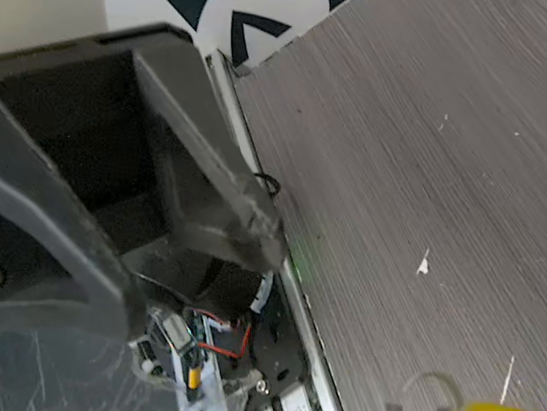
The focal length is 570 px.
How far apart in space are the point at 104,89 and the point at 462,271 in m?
0.30

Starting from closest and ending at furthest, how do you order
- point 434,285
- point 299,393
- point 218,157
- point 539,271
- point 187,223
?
point 218,157
point 187,223
point 539,271
point 434,285
point 299,393

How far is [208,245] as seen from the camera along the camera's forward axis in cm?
20.7

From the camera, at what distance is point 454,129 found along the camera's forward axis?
0.47 meters

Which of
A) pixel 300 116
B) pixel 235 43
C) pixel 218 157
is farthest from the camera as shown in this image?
pixel 235 43

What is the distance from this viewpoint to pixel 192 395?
0.48 meters

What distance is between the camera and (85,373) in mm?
587

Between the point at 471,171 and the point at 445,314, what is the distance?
0.374 ft

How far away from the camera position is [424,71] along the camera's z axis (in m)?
0.52

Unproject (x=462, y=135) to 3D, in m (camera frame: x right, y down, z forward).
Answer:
(0.162, -0.056, 0.468)

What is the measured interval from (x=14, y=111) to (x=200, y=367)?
32.2 centimetres

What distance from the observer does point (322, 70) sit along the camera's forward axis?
1.986 ft

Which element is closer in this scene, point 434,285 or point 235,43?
point 434,285

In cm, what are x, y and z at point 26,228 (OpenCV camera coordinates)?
(-5.8, 0.5, 15.9)

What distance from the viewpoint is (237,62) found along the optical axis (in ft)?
2.44

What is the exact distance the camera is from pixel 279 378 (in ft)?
1.51

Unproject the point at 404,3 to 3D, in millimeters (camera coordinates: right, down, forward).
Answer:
(137, -198, 579)

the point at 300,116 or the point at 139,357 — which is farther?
the point at 300,116

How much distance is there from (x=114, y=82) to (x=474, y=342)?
0.30 meters

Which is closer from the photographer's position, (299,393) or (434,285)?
(434,285)

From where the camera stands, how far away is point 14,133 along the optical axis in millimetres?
168

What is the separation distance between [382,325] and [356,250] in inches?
2.70

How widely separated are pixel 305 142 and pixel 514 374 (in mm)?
295
